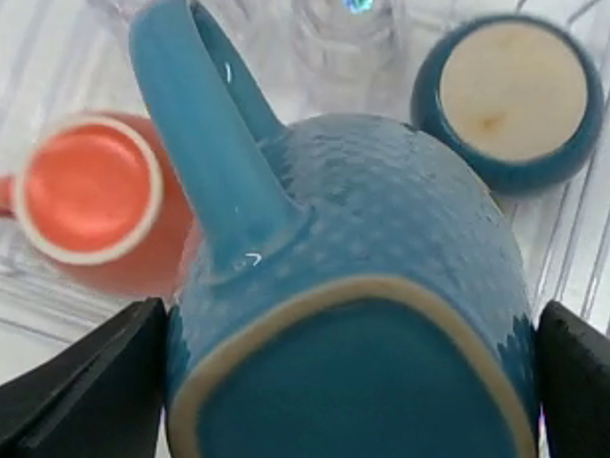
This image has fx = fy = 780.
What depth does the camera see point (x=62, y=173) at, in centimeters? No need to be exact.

approximately 30 centimeters

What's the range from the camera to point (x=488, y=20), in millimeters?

approximately 329 millimeters

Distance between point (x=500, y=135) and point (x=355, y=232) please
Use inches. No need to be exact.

approximately 9 inches

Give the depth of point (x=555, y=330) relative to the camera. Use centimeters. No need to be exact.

approximately 12 centimeters

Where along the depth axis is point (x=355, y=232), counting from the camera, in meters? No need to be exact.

approximately 0.12 meters

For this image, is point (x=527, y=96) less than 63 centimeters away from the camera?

yes

